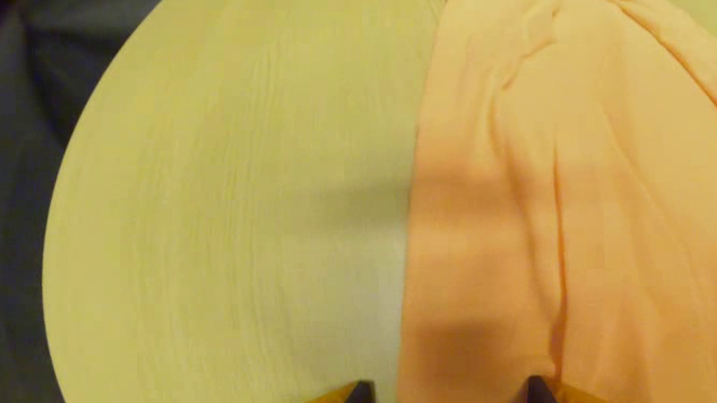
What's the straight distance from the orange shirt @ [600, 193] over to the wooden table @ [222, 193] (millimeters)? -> approx 201 mm
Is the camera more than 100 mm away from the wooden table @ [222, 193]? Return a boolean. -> True
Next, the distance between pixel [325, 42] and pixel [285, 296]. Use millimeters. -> Best guess: 201 mm.
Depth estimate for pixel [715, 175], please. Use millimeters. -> I'd say 115 mm.
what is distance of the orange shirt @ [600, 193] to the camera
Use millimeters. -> Roughly 131 mm.
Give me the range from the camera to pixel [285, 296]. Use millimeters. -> The camera is 156 mm from pixel [285, 296].
